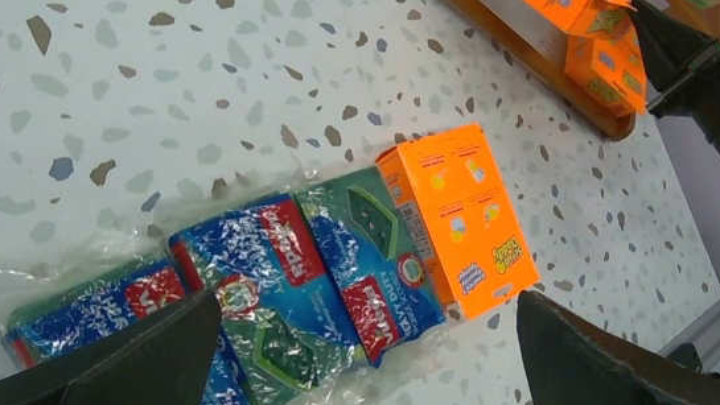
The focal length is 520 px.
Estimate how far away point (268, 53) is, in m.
0.42
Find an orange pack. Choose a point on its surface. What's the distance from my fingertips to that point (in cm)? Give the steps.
Where the fingertips would meet: at (365, 299), depth ≈ 14.8 cm
Orange pack: at (443, 176), depth ≈ 43.0 cm
Ahead = object depth − fingertip depth = 43.0 − 14.8 = 28.2 cm
Right of the fingertips ≈ 4.9 cm
Down from the fingertips ≈ -5.6 cm
Straight-line distance = √(ahead² + right² + down²) = √(28.2² + 4.9² + (-5.6)²) = 29.2 cm
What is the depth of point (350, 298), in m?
0.33
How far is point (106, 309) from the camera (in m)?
0.25
